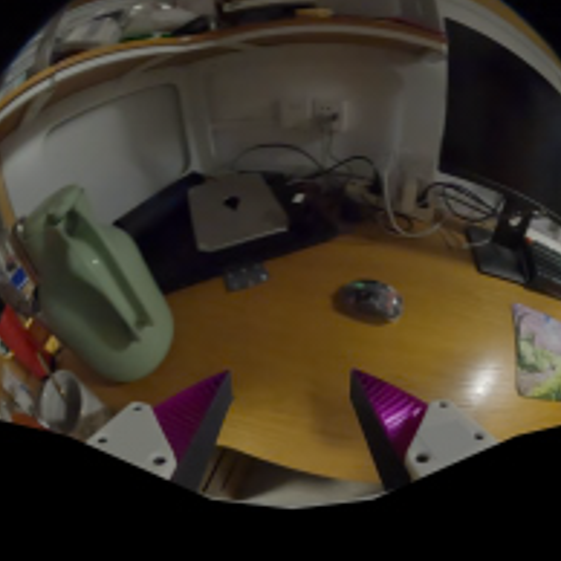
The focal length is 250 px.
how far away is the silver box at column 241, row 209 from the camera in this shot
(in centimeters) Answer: 51.8 cm.
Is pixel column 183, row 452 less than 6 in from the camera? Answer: Yes.
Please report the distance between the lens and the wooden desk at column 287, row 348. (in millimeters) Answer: 350 mm.
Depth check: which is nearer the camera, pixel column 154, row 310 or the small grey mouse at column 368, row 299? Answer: Pixel column 154, row 310.
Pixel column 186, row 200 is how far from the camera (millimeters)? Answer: 555 mm.
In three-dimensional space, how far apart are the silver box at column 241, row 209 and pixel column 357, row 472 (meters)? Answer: 0.508 m.
